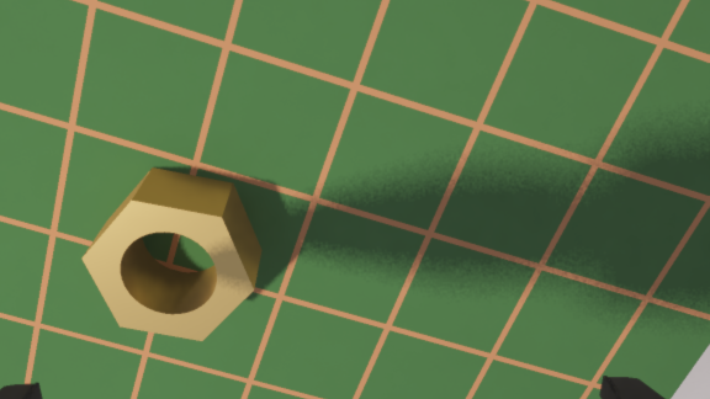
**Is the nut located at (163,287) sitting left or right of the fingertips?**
left

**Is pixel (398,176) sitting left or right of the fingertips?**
right

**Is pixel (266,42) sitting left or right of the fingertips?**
left

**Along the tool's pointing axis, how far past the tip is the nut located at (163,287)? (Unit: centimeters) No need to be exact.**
6 cm

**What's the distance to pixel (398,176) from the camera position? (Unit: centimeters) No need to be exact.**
18 cm

